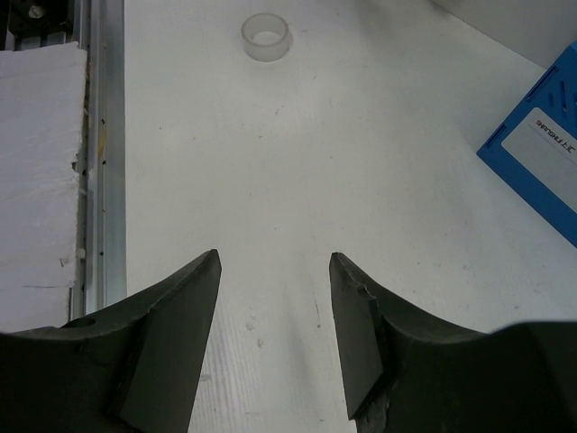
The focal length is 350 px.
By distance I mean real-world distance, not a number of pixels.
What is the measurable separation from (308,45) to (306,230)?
0.213 m

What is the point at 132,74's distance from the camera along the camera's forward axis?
0.379 m

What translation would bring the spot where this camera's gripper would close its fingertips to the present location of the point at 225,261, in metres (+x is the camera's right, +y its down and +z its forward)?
(-0.048, 0.017, 0.153)

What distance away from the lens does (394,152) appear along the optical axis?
33.2cm

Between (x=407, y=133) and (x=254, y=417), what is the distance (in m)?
0.281

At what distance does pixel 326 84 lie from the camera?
14.30 inches

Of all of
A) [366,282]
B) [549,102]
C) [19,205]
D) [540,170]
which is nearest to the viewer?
[366,282]

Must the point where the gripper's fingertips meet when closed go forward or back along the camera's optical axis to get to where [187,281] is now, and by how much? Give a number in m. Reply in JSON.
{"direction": "back", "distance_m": 0.042}

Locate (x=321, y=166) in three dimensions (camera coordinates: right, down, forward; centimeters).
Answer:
(3.0, -5.2, 33.0)

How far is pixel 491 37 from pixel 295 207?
288 mm

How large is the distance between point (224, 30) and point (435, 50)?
0.233 meters

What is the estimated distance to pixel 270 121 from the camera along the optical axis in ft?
1.149

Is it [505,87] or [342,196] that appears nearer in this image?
[342,196]

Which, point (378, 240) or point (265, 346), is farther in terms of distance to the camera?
point (378, 240)

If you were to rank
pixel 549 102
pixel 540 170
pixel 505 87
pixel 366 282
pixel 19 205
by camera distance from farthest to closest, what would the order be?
1. pixel 505 87
2. pixel 19 205
3. pixel 540 170
4. pixel 549 102
5. pixel 366 282

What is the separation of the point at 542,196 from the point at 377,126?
0.153 m

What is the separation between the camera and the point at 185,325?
0.104 m

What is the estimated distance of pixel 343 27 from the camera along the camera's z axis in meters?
0.390

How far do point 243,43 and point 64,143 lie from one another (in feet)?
0.703

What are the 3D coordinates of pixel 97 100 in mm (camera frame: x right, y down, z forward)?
(-208, -132, 381)

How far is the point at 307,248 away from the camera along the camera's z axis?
0.303 metres

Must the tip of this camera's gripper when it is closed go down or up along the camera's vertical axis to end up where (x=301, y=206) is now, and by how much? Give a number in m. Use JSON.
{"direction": "up", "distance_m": 0.031}

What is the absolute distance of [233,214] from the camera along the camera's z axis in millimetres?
317

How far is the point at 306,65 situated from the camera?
373mm

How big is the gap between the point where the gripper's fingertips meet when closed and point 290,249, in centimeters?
15.4

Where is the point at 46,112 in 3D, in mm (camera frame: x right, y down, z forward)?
(-254, -115, 365)

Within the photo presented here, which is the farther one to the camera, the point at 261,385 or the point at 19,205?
the point at 19,205
